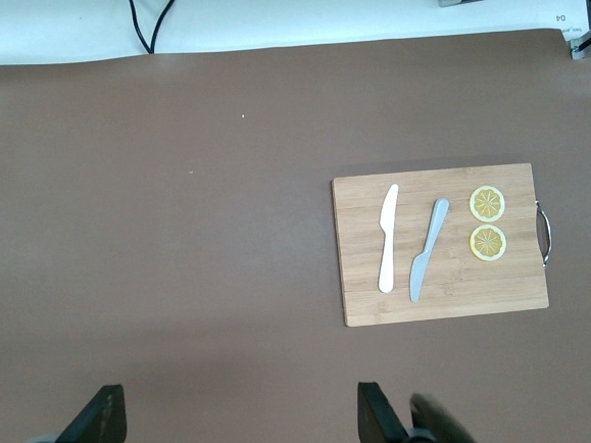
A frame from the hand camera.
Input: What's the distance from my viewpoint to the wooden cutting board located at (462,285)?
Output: About 0.63 metres.
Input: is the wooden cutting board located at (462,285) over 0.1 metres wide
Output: Yep.
